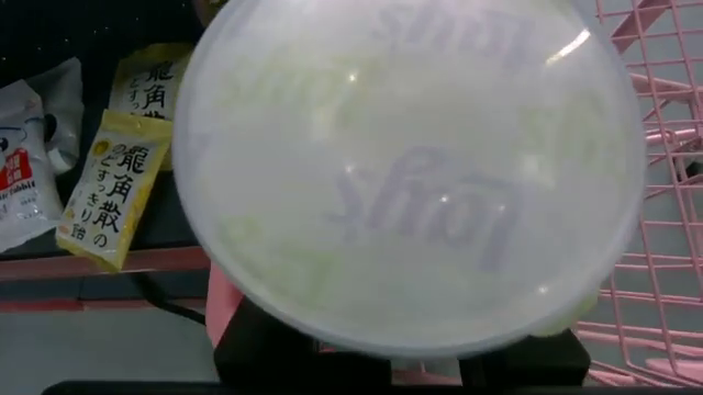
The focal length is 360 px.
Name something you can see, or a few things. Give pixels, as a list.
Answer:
- cloudy white lid [406,177]

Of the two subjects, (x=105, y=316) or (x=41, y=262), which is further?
(x=105, y=316)

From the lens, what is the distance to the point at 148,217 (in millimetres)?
447

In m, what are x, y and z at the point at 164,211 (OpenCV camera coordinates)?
(-0.227, 0.016, 0.444)

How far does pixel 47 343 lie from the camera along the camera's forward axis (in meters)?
1.070

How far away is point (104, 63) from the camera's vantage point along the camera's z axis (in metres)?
0.541

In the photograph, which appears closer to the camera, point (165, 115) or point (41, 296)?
point (165, 115)

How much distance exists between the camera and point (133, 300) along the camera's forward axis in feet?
3.040

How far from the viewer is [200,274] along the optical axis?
883 millimetres

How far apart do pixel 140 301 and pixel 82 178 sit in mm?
571

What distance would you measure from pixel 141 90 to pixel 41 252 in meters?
0.258

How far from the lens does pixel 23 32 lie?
1.606 ft

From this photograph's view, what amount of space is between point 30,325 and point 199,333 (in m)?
0.597

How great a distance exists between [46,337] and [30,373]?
0.114 meters

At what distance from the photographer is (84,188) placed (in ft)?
1.498

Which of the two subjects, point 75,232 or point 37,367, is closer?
point 75,232

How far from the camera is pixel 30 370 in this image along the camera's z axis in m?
1.075

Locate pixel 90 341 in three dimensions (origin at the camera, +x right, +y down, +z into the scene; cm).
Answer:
(-73.7, 40.9, 102.8)
